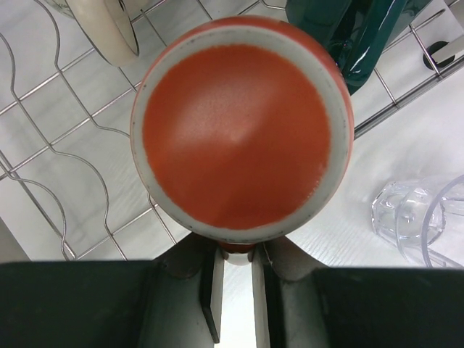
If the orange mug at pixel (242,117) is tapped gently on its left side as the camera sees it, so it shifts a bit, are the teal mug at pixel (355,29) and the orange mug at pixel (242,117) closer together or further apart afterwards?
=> Closer together
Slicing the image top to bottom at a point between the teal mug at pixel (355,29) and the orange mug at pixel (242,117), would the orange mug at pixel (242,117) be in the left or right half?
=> Left
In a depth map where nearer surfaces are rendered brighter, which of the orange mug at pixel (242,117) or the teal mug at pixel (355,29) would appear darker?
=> The teal mug
